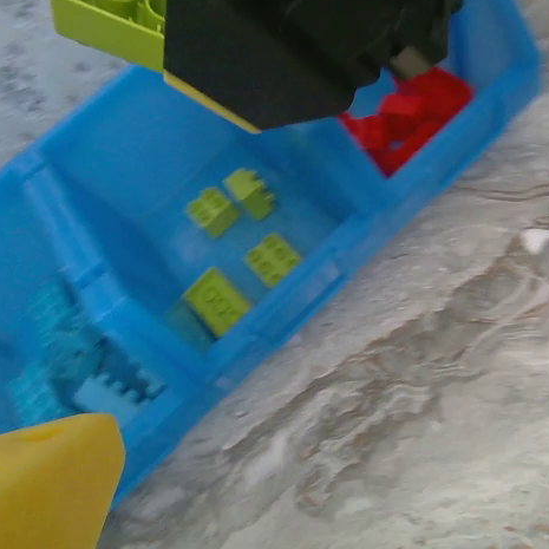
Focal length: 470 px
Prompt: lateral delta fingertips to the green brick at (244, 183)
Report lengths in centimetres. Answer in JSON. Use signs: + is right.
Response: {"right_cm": -8.4}

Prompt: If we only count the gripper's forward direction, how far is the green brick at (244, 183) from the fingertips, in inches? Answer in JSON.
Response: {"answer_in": 11.7}

